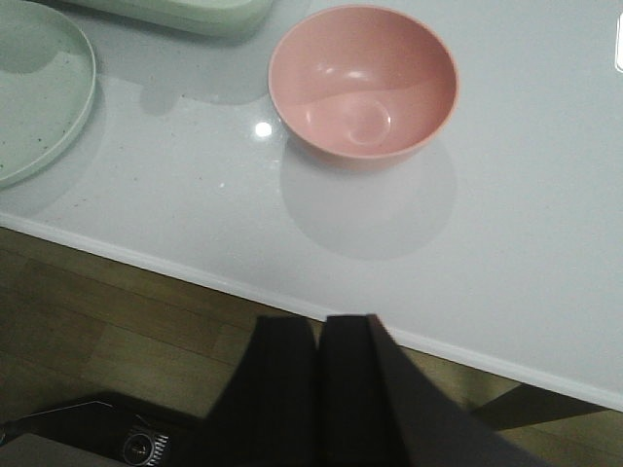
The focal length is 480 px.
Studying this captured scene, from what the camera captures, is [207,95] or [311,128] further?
[207,95]

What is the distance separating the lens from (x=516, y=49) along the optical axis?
1.384 feet

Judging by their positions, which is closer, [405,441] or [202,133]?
[405,441]

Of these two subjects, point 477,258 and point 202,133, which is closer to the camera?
point 477,258

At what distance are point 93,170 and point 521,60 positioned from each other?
14.34 inches

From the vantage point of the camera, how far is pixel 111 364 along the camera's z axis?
1.069 meters

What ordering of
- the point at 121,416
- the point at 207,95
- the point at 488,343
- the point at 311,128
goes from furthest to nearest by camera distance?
1. the point at 121,416
2. the point at 207,95
3. the point at 311,128
4. the point at 488,343

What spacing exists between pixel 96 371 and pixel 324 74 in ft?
3.115

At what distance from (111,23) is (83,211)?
0.589 ft

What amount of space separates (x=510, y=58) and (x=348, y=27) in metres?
0.154

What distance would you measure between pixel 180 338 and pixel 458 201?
872 millimetres

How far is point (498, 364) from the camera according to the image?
315 millimetres

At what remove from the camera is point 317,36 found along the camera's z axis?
0.358 m

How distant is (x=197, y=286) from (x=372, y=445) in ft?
0.927

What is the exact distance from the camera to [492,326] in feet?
1.066

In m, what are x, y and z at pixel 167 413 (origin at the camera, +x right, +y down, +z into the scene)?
(-0.300, 0.407, 1.029)

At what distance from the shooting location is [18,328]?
1.102 m

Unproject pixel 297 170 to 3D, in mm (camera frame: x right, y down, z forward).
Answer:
(-9, -40, 373)

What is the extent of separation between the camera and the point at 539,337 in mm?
323

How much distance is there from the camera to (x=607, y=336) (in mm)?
324

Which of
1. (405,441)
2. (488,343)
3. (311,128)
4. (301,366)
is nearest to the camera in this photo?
(405,441)

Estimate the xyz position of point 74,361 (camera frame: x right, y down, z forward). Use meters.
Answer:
(-0.520, 0.309, 1.072)

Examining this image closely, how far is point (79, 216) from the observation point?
13.94 inches
